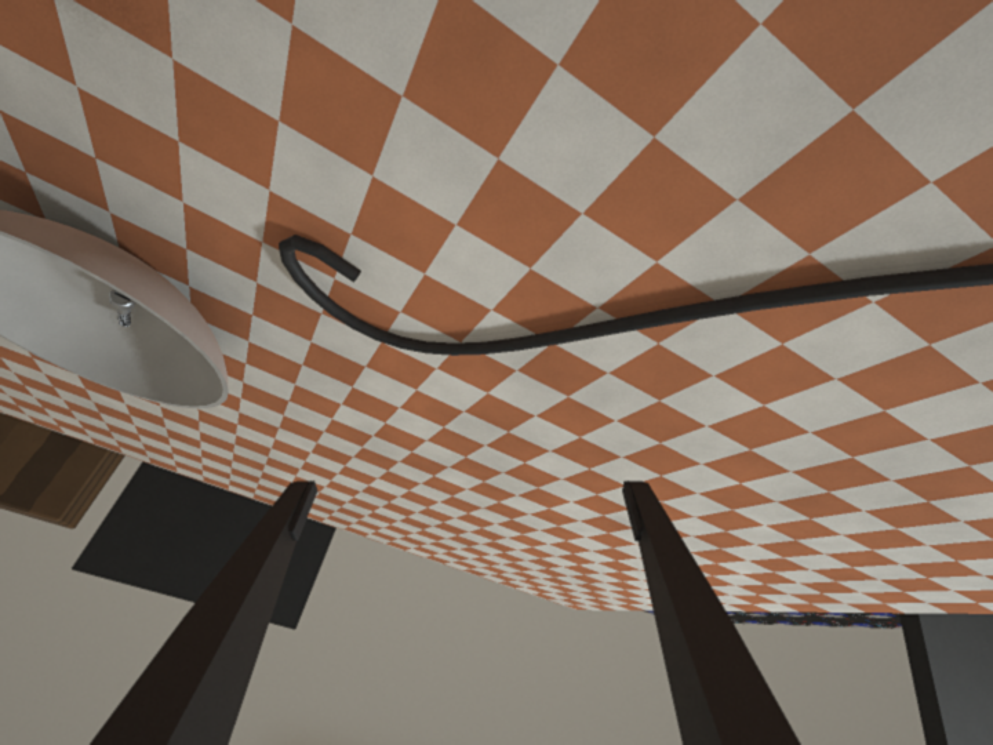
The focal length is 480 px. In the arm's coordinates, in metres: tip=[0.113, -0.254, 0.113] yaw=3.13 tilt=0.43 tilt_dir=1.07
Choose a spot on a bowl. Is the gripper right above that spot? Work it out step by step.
Bowl: at (87, 323)
Where the gripper would land: (529, 257)
Gap right in the picture ≈ -0.268 m
Gap up in the picture ≈ -0.097 m
Picture right, in the arm's axes = (cos(yaw), sin(yaw)) = (cos(3.13), sin(3.13)) = (-1.000, 0.012)
Picture up, in the arm's axes = (-sin(yaw), cos(yaw)) = (-0.012, -1.000)
Move = gap right · picture right + gap up · picture up = -0.268 · (-1.000, 0.012) + (-0.097) · (-0.012, -1.000) = (0.269, 0.094) m
Target = tip + move = (0.113, -0.254) + (0.269, 0.094) = (0.382, -0.160) m
Length of the move = √(0.269² + 0.094²) = 0.285 m
Lined up (within 0.02 m)? 0.285 ≥ 0.02, so no
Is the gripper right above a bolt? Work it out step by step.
Bolt: at (122, 306)
Where the gripper would land: (529, 257)
Gap right in the picture ≈ -0.217 m
Gap up in the picture ≈ -0.066 m
Picture right, in the arm's axes = (cos(yaw), sin(yaw)) = (cos(3.13), sin(3.13)) = (-1.000, 0.012)
Picture up, in the arm's axes = (-sin(yaw), cos(yaw)) = (-0.012, -1.000)
Move = gap right · picture right + gap up · picture up = -0.217 · (-1.000, 0.012) + (-0.066) · (-0.012, -1.000) = (0.218, 0.063) m
Target = tip + move = (0.113, -0.254) + (0.218, 0.063) = (0.331, -0.191) m
Length of the move = √(0.218² + 0.063²) = 0.227 m
Lined up (within 0.02 m)? 0.227 ≥ 0.02, so no
